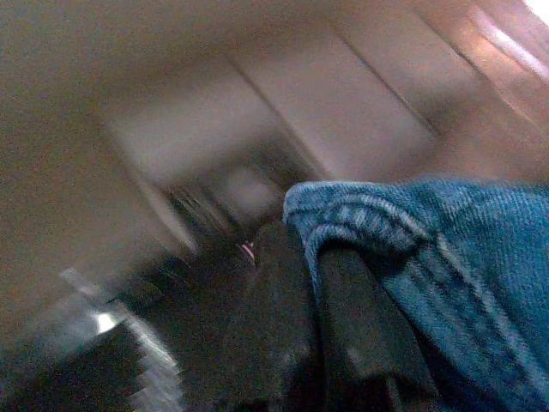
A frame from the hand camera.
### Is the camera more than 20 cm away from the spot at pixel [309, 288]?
No

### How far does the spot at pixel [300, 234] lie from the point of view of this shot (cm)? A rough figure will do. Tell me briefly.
Roughly 9 cm from the viewpoint.

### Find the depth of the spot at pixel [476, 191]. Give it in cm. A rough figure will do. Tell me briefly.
8 cm from the camera.

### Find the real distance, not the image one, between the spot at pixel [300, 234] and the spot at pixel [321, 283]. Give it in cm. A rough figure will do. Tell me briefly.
Best guess: 2 cm.

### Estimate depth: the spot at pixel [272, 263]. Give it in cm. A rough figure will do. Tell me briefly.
Roughly 7 cm.

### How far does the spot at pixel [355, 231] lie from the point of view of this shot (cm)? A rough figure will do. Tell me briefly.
Roughly 8 cm.

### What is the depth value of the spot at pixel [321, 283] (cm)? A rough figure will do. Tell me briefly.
About 7 cm.

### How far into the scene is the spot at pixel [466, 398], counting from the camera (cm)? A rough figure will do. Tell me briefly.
7 cm.

